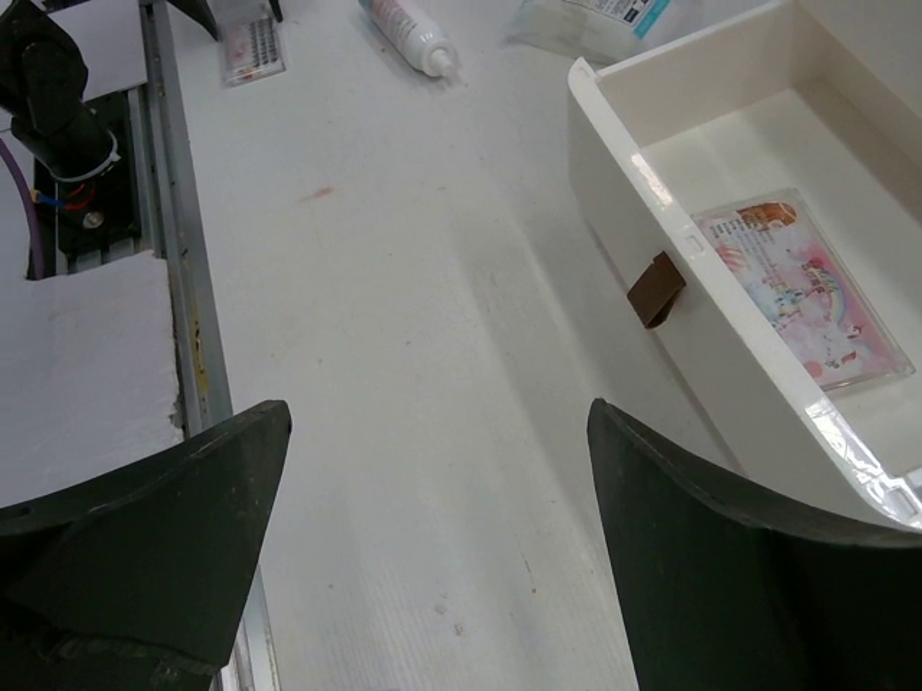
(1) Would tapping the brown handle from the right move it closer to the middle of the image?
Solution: Yes.
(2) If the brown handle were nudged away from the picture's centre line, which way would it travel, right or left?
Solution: Right.
